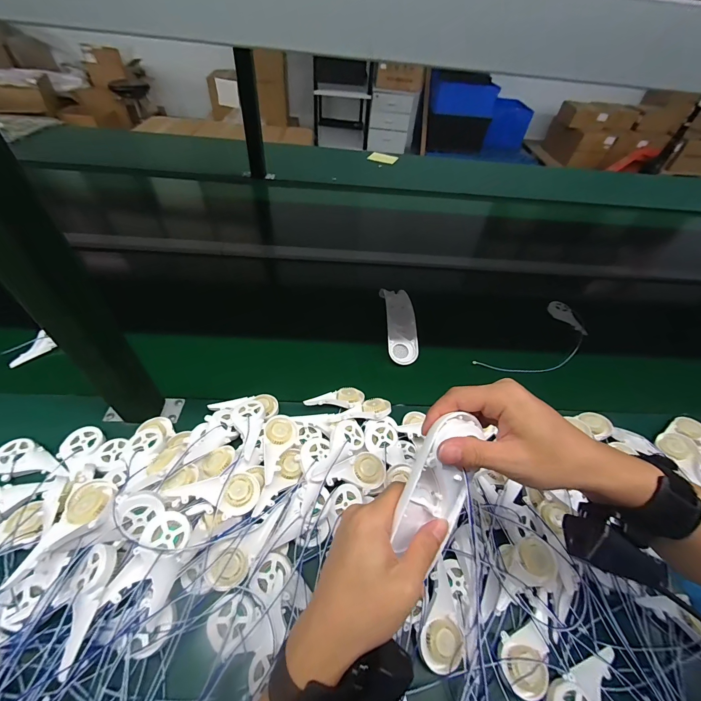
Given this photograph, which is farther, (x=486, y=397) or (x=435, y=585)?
(x=435, y=585)

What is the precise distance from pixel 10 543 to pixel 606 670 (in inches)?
23.20

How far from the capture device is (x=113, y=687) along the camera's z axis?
272 mm

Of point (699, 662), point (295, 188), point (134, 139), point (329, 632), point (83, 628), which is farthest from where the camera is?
point (134, 139)

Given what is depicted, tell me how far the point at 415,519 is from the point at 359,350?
1.419 feet

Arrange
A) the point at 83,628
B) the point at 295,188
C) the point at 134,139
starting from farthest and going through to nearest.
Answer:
the point at 134,139 > the point at 295,188 > the point at 83,628

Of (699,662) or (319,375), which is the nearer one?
(699,662)

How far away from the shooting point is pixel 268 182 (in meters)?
1.10

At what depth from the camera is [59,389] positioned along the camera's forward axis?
1.638 ft

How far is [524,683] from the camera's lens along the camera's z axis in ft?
0.96

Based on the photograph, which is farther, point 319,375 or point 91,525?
point 319,375

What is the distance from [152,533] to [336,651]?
0.710 ft

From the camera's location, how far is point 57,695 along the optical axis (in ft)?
0.87

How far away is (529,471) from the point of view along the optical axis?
22.3 cm

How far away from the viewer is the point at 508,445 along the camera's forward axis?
0.758 ft

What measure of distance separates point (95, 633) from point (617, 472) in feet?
1.50

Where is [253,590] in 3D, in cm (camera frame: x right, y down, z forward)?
(-9.5, 23.7, 31.7)

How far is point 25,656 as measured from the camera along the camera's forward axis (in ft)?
0.94

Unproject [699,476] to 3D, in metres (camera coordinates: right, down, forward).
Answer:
(0.446, 0.161, 0.405)

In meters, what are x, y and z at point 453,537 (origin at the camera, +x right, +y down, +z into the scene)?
(0.116, 0.211, 0.359)

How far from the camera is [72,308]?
12.08 inches

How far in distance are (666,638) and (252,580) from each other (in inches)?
16.96

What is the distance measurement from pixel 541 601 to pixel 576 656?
0.171ft
